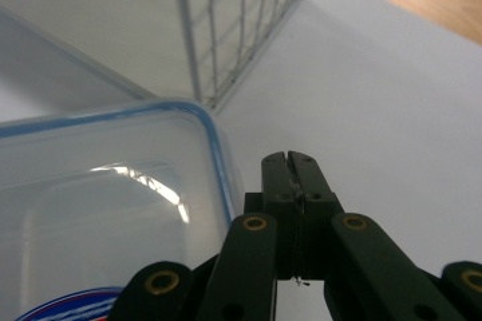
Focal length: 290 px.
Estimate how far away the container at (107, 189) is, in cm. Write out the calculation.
Physical size ≈ 11.1 cm
Edge pixels: (87, 114), (113, 284)
Apparent size = √((113 − 87)² + (284 − 114)²) = 172 px
Depth = focal length × physical size ÷ apparent size = 290 × 11.1 ÷ 172 = 18.7 cm
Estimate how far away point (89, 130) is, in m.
0.20
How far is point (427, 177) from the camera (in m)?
0.22
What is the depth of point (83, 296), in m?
0.16
